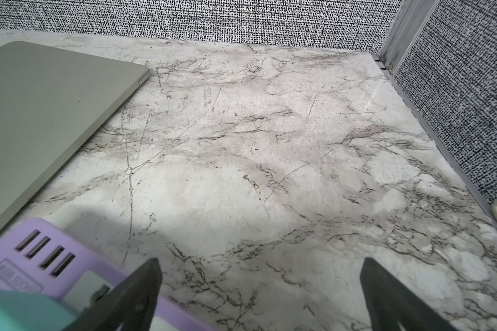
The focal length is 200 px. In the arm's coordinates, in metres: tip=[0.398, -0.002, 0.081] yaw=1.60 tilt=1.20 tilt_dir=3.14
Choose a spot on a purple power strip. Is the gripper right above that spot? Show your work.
Purple power strip: pixel (24, 279)
Where the gripper would land: (256, 300)
Offset right in the picture ≈ -0.137 m
Offset up in the picture ≈ 0.003 m
Picture right, in the arm's axes = (cos(yaw), sin(yaw)) = (cos(1.60), sin(1.60)) = (-0.029, 1.000)
Picture up, in the arm's axes = (-sin(yaw), cos(yaw)) = (-1.000, -0.029)
Move = offset right × picture right + offset up × picture up = -0.137 × (-0.029, 1.000) + 0.003 × (-1.000, -0.029) = (0.001, -0.137) m
Target = tip + move = (0.398, -0.002) + (0.001, -0.137) = (0.399, -0.139) m
Length of the move = √(0.001² + (-0.137)²) = 0.137 m
Lined up (within 0.02 m)? 0.137 ≥ 0.02, so no
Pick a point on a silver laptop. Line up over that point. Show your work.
Silver laptop: pixel (49, 92)
Where the gripper would land: (256, 300)
Offset right in the picture ≈ -0.251 m
Offset up in the picture ≈ 0.186 m
Picture right, in the arm's axes = (cos(yaw), sin(yaw)) = (cos(1.60), sin(1.60)) = (-0.029, 1.000)
Picture up, in the arm's axes = (-sin(yaw), cos(yaw)) = (-1.000, -0.029)
Move = offset right × picture right + offset up × picture up = -0.251 × (-0.029, 1.000) + 0.186 × (-1.000, -0.029) = (-0.179, -0.256) m
Target = tip + move = (0.398, -0.002) + (-0.179, -0.256) = (0.219, -0.258) m
Length of the move = √((-0.179)² + (-0.256)²) = 0.312 m
Lined up before moving (within 0.02 m)? 0.312 ≥ 0.02, so no
